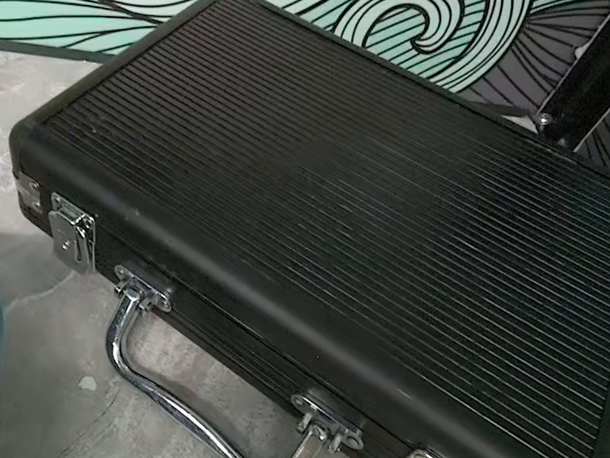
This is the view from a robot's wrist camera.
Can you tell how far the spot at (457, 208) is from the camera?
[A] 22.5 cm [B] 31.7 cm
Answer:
[B]
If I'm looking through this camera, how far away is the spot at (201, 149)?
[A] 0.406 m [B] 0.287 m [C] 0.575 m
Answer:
[B]
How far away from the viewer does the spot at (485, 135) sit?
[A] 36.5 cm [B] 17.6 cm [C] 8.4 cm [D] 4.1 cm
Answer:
[A]
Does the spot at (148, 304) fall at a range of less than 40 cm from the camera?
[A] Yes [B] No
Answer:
[A]
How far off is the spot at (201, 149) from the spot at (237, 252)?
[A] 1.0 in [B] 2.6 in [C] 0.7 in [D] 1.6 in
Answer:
[B]
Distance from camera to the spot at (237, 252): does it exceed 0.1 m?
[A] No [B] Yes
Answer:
[B]
